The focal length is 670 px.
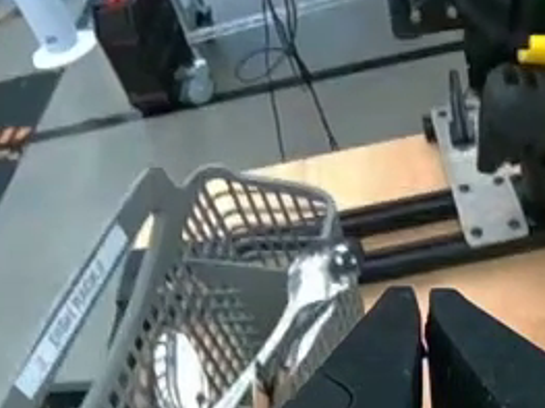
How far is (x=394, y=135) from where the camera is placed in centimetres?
197.4

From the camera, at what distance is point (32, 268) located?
2024 millimetres

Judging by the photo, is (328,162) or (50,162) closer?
(328,162)

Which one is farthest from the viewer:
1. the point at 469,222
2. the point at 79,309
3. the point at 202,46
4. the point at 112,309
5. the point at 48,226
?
the point at 202,46

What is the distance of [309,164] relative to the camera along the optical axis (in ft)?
2.223

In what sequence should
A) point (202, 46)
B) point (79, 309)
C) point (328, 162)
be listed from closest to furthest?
1. point (79, 309)
2. point (328, 162)
3. point (202, 46)

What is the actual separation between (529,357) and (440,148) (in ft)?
1.827

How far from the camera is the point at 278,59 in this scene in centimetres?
246.6

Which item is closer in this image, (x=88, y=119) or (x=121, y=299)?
(x=121, y=299)

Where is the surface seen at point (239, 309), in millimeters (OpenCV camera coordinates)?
(-20, 70, 450)

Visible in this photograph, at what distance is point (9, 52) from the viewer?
3.141 meters

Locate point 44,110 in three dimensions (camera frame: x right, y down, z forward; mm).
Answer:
(-847, -353, 2679)

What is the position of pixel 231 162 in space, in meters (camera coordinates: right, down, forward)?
(-0.120, -0.128, 2.119)

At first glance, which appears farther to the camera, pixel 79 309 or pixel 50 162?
pixel 50 162

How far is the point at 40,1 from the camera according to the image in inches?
113.46

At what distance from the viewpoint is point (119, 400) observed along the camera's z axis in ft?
1.163

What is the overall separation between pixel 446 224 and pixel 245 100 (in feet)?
6.074

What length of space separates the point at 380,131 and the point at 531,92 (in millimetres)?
1743

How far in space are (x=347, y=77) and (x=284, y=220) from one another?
1882 mm

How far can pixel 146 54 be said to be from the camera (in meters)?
2.285

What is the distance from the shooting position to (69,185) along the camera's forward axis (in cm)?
226.9

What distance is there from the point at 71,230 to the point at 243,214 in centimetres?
171.8

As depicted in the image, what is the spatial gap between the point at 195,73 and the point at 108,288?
80.86 inches
